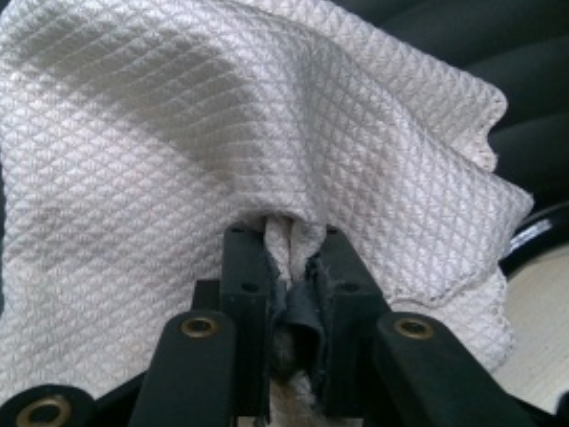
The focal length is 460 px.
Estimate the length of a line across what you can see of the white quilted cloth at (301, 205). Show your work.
Physical span ~ 16.0 cm
Edges: (7, 205), (528, 205)
Apparent span = 528 - 7 = 521 px
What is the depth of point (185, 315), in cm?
7.8
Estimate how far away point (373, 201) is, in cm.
13.3
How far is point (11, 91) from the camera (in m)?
0.13
